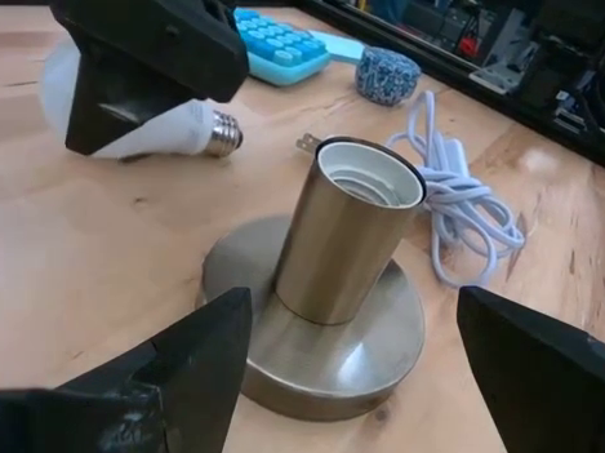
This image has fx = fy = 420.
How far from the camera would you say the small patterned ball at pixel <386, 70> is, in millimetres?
389 millimetres

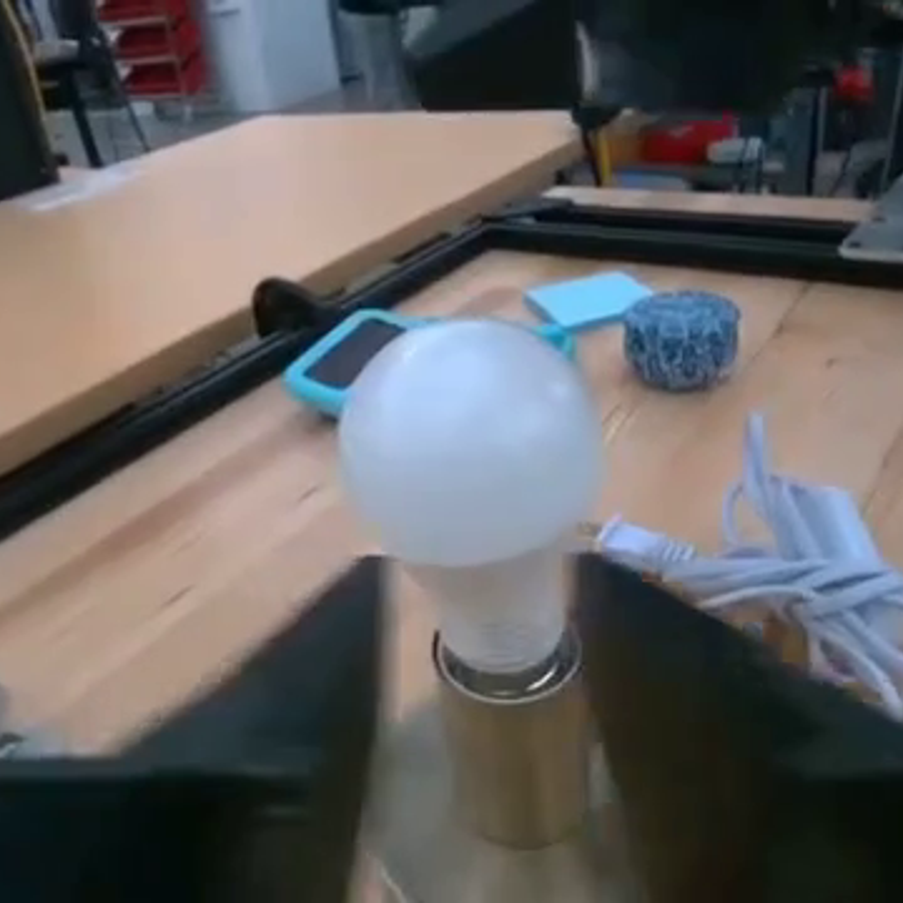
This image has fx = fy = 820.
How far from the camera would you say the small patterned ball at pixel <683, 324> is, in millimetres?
440 millimetres

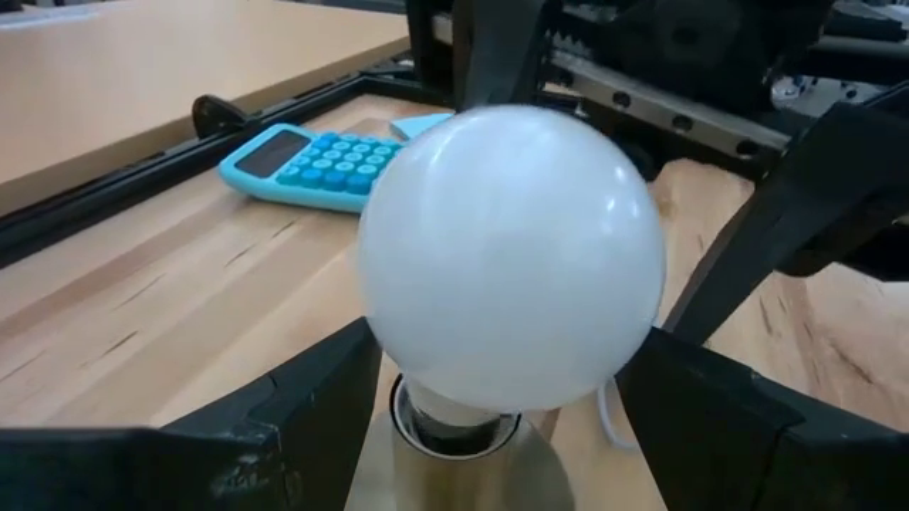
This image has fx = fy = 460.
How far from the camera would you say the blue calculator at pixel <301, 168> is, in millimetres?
377 millimetres

